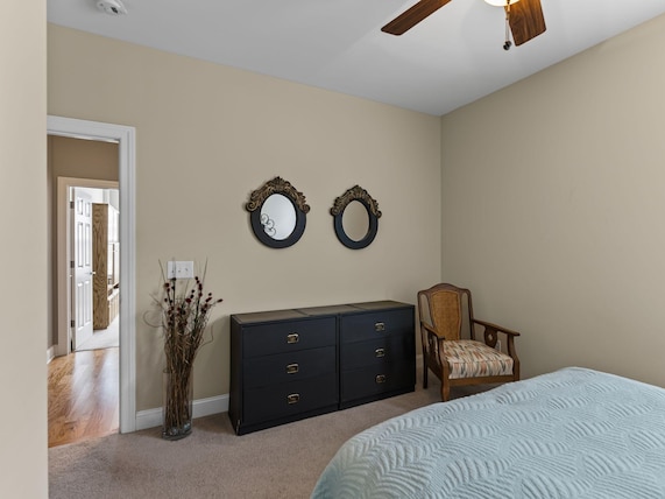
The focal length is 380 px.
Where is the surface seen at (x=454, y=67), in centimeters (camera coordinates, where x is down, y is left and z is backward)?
(-142, -96, -290)

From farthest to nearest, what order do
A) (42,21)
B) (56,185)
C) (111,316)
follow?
(111,316) → (56,185) → (42,21)

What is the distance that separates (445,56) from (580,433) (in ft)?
8.27

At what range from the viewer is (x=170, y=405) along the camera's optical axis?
2561mm

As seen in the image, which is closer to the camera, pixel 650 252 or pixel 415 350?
pixel 650 252

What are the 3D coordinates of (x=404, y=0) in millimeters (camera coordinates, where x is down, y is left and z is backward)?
(-1416, -413, -2128)

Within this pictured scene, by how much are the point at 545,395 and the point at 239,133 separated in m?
2.68

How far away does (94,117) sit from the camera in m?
2.56

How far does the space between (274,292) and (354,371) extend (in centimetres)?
92

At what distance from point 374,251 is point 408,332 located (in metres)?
0.84

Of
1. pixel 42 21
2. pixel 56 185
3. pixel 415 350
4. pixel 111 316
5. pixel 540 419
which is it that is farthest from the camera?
pixel 111 316

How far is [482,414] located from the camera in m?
1.42

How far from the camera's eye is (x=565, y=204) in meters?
2.78

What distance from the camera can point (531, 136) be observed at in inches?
119

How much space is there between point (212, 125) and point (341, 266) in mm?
1592

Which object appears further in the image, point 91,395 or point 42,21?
point 91,395

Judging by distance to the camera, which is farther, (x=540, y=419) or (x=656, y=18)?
(x=656, y=18)

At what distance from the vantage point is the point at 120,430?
8.71 feet

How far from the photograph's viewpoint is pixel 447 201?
3913mm

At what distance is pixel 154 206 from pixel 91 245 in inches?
142

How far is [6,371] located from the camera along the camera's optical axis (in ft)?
2.77

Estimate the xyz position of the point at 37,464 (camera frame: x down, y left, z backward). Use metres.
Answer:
(0.58, 0.79, -1.03)

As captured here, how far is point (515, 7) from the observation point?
1.73 m
